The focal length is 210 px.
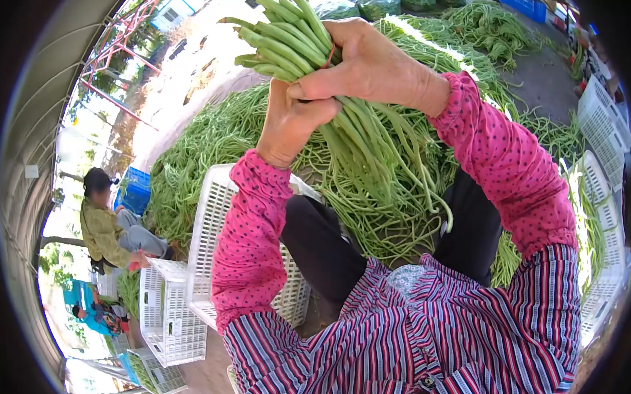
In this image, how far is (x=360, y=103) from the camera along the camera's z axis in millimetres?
185

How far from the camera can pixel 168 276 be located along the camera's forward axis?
2.541 ft

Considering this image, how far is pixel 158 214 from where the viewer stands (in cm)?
134.1

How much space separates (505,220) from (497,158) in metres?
0.112

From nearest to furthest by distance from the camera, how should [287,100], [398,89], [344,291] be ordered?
[398,89] < [287,100] < [344,291]

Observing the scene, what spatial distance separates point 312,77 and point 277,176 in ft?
0.354

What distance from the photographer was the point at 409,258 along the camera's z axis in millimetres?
712

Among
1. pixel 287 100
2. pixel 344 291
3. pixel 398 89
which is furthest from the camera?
pixel 344 291

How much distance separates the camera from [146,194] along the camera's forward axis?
1.503 metres

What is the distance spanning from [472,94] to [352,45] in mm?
99

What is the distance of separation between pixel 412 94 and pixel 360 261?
40.0 centimetres

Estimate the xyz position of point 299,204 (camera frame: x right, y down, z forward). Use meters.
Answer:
(-0.031, 0.014, 0.414)

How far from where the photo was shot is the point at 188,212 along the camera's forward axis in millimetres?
1117

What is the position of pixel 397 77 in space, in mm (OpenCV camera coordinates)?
(58, -86, 123)

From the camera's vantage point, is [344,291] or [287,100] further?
[344,291]

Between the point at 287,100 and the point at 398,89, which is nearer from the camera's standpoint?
the point at 398,89

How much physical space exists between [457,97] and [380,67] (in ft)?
0.209

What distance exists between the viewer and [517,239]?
150 mm

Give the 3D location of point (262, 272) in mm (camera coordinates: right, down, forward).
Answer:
(-78, 110, 287)

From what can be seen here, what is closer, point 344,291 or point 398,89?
point 398,89

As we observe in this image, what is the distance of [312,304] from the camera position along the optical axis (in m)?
0.775

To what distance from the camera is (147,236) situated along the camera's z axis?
0.946 meters

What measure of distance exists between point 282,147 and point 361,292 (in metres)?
0.383
